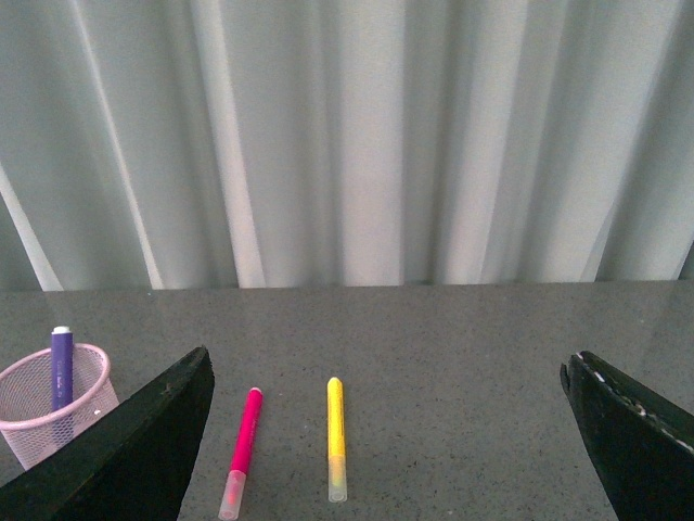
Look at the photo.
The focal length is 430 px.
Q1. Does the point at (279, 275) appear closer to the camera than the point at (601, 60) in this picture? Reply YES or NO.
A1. NO

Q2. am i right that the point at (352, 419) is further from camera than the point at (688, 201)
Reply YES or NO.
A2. NO

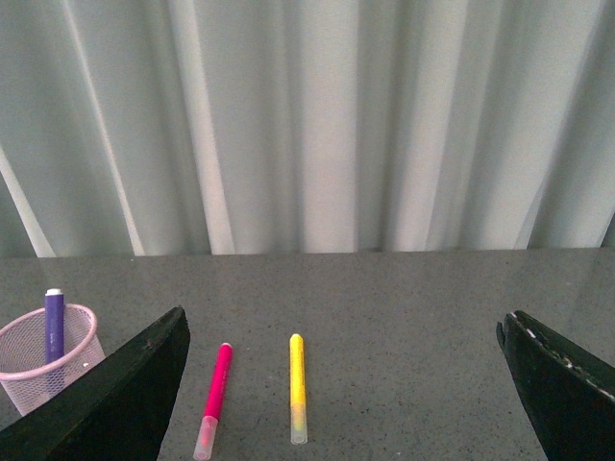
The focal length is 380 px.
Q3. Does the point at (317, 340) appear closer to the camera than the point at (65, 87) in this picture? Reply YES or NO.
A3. YES

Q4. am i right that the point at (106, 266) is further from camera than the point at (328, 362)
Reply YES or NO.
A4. YES

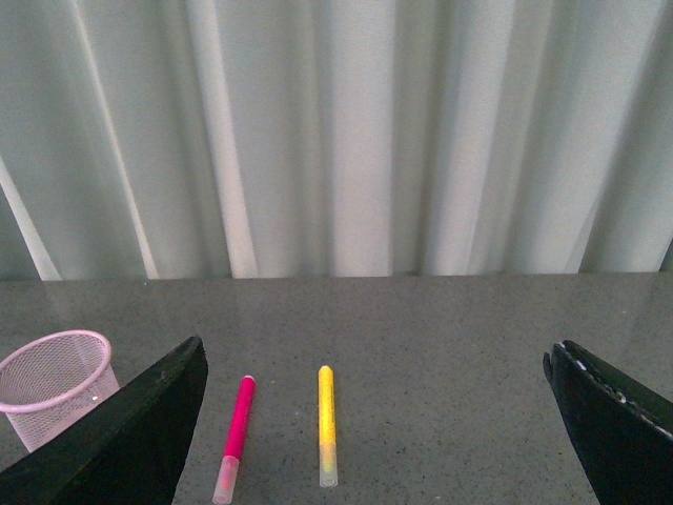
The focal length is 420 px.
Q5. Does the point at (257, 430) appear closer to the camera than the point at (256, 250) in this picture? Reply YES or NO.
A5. YES

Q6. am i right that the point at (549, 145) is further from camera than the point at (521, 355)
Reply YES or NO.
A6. YES

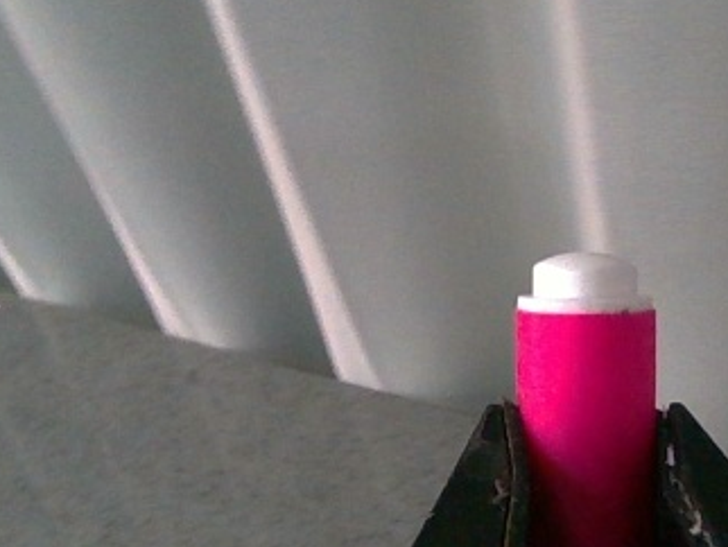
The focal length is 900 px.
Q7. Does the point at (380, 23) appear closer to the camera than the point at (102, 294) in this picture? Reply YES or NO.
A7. YES

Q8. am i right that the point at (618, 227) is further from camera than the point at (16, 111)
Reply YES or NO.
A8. NO

